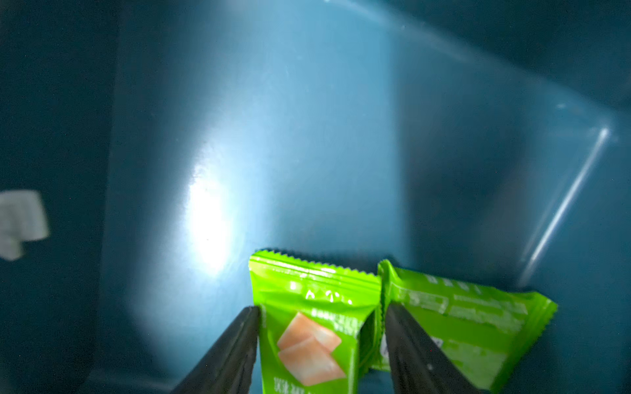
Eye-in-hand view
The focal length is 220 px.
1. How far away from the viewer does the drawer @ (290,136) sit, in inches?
3.5 in.
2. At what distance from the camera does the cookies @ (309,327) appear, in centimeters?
8.7 cm.
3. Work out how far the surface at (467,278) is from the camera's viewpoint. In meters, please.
0.111 m.
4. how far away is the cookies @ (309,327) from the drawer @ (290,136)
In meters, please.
0.071 m.
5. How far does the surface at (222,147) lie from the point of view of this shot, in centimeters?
8.7 cm.
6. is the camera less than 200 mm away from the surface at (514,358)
Yes.
